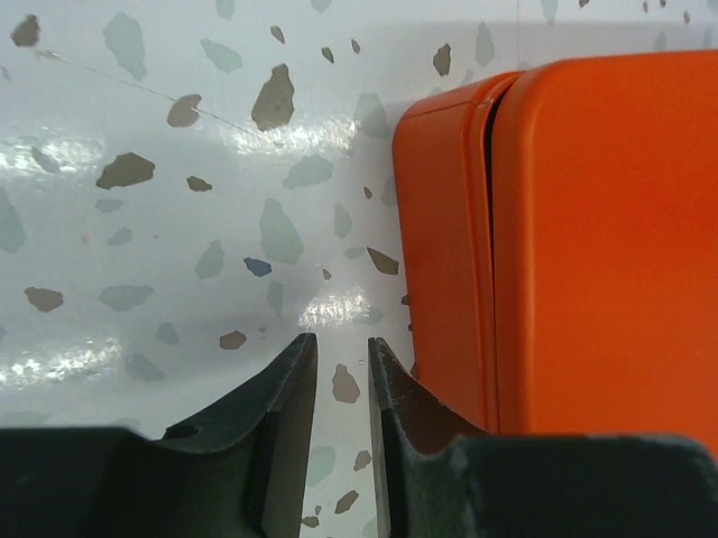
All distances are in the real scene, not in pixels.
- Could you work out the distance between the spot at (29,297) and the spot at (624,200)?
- About 201mm.
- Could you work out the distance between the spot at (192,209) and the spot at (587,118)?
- About 136mm.
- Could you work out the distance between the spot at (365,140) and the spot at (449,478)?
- About 163mm.
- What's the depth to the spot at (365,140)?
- About 179mm.
